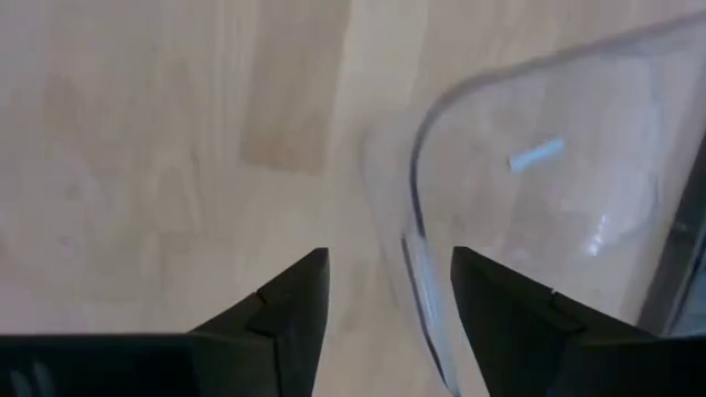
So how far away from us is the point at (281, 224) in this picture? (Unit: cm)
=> around 22 cm
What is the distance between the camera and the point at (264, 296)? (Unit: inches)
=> around 3 in
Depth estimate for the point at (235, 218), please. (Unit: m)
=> around 0.21 m
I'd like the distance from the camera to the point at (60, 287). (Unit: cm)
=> around 19 cm
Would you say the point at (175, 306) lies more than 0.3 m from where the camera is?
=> no
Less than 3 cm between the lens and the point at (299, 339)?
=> no
